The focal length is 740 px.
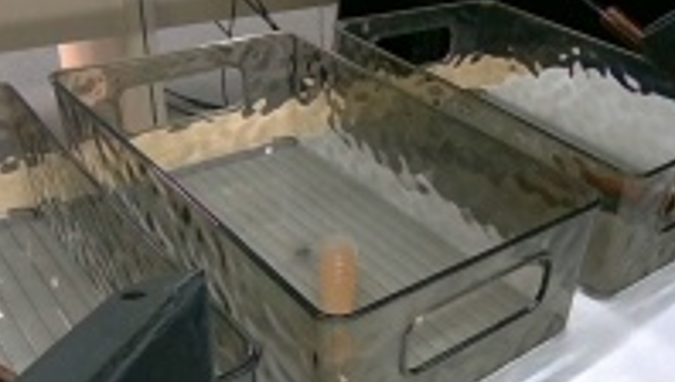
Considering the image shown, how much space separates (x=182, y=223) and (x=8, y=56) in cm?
134.6

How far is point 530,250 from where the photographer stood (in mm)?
298

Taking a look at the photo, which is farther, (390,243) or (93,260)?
(390,243)

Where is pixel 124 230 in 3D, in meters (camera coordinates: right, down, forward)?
(-0.083, 0.016, 0.307)

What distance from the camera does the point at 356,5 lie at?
5.429 ft

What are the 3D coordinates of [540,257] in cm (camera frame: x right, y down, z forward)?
(8.6, 2.8, 30.6)

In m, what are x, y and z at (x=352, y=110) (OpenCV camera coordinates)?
(0.011, -0.049, 0.467)

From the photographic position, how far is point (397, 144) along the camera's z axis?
435mm

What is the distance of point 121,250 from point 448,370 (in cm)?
14.5

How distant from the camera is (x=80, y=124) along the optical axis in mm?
402

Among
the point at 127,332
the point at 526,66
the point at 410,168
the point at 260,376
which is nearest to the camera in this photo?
the point at 127,332

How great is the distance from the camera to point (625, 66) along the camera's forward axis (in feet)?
1.640

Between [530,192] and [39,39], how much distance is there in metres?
1.409

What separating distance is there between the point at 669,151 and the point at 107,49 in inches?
54.23

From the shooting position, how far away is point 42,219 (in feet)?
1.422

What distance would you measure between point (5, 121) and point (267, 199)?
0.472 ft

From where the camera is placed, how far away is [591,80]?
52.8 cm

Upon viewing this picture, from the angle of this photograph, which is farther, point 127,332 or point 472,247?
point 472,247

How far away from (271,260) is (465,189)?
0.364 feet

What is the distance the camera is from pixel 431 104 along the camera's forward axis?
40.3cm

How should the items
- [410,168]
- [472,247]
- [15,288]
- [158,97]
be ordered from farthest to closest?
[158,97], [410,168], [472,247], [15,288]

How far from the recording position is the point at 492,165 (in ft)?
1.224
